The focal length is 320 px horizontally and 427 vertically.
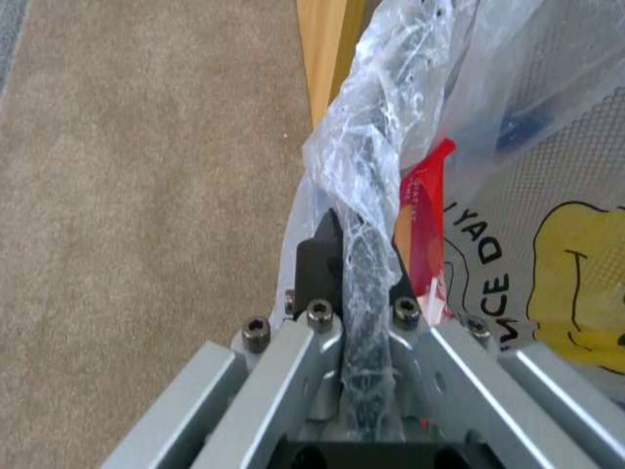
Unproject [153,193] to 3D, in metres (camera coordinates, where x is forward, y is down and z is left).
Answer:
(0.530, -0.054, 0.263)

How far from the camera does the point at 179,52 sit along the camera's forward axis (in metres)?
0.66

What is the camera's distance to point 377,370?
101 mm

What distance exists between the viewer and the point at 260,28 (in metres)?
0.72

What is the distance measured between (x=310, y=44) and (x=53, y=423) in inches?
23.80

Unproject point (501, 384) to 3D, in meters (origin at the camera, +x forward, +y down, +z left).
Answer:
(0.073, 0.026, -0.044)

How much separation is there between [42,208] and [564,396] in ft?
2.08

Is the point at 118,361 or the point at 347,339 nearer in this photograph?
the point at 347,339

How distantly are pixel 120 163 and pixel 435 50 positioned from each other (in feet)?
1.84

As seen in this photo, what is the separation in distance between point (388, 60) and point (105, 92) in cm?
64.0

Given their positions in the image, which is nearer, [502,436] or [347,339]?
[502,436]

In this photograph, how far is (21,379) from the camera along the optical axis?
401mm

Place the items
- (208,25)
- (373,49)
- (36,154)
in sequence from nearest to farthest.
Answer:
1. (373,49)
2. (36,154)
3. (208,25)

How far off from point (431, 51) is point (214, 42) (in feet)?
2.21

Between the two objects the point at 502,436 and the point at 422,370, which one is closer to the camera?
the point at 502,436

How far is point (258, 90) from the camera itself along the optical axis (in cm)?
65.2

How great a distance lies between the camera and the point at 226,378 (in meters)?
0.08

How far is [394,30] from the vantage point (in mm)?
127

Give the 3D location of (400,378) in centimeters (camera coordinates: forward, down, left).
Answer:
(10.1, 3.4, -2.9)

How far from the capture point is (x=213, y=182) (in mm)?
560

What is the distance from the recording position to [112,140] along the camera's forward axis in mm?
553

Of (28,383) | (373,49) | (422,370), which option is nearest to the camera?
(422,370)

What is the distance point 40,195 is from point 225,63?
37.6 cm
